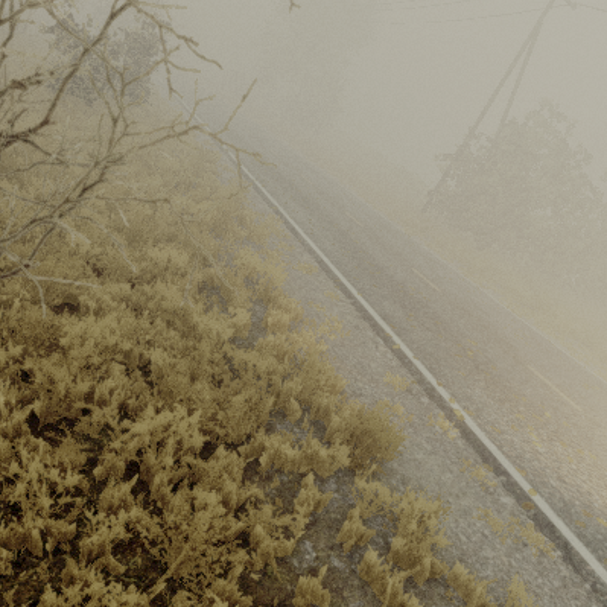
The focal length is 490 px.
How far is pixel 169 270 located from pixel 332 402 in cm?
362

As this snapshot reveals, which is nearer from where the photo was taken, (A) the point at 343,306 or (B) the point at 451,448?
(B) the point at 451,448

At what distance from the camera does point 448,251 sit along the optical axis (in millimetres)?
22879

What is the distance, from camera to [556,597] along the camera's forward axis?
5.18 m

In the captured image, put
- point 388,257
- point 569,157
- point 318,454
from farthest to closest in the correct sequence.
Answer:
point 569,157
point 388,257
point 318,454

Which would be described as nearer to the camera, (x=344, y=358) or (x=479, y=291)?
(x=344, y=358)

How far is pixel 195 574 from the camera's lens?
3.53 meters

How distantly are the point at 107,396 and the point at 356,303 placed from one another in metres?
6.72

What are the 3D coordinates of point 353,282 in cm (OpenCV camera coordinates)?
(115, -48, 1167)

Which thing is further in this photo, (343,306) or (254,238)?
(254,238)

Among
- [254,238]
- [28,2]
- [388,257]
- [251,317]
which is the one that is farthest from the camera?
[388,257]

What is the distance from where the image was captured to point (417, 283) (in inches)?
540

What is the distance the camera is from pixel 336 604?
397 cm

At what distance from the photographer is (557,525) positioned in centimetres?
614

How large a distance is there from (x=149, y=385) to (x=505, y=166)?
23367 mm

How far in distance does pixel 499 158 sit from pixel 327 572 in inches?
1061

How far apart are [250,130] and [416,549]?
3068 centimetres

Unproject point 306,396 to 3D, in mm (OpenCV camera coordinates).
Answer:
(25, 1225, 6333)

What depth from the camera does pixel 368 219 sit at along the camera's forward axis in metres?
19.9

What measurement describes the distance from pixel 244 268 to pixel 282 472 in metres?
5.30

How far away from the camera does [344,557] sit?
174 inches

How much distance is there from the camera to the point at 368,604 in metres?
4.07

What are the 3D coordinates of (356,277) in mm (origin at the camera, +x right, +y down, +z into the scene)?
(1258, -603, 12061)
